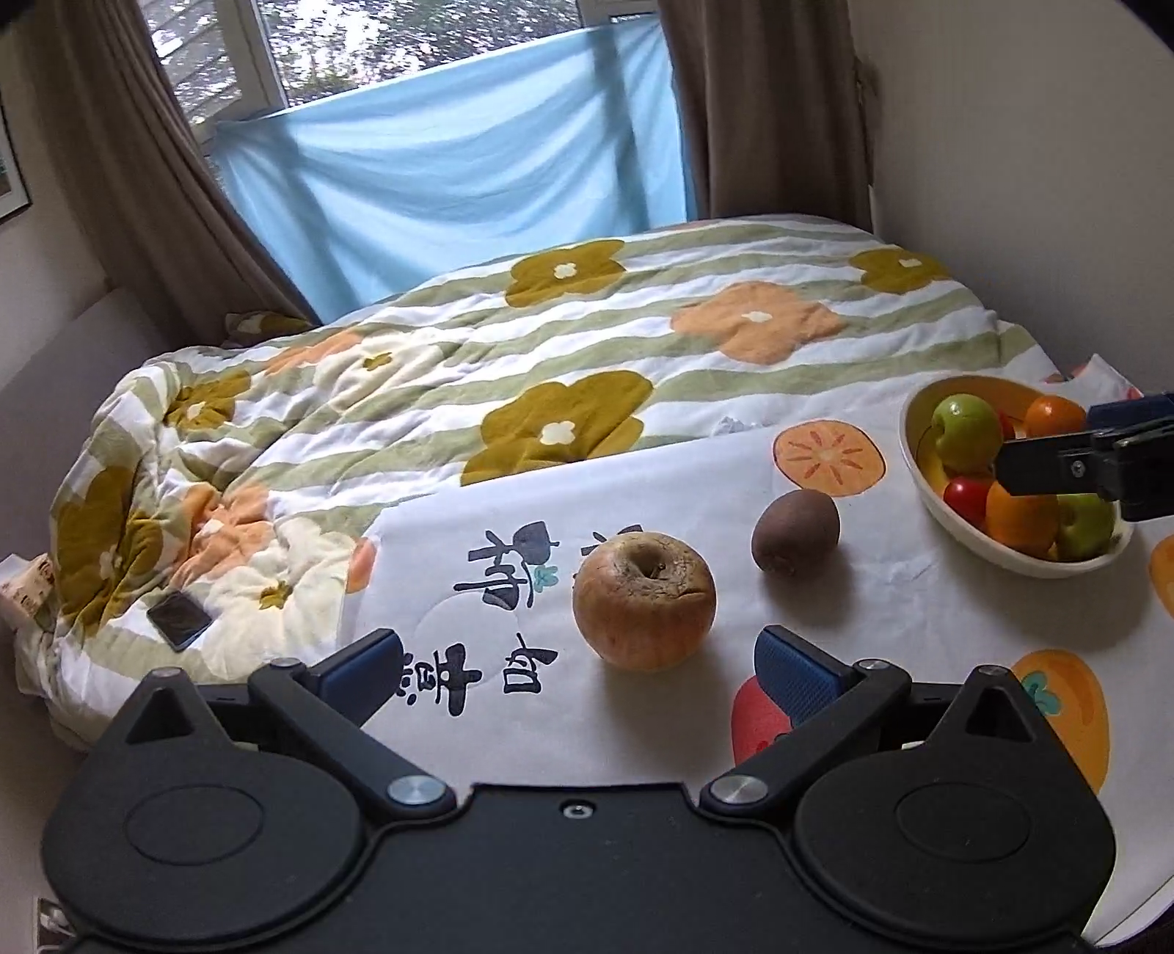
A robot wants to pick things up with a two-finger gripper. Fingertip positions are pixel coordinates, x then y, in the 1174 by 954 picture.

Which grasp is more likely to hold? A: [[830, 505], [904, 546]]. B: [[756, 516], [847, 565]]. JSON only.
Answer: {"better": "B", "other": "slips"}

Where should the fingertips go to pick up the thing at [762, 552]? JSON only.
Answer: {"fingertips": [[749, 525], [841, 572]]}

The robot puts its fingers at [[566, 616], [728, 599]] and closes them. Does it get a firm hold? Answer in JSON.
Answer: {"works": true}

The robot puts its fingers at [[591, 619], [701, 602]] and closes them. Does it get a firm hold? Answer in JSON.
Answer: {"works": false, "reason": "too_narrow"}

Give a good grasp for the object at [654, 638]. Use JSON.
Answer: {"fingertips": [[561, 623], [730, 591]]}

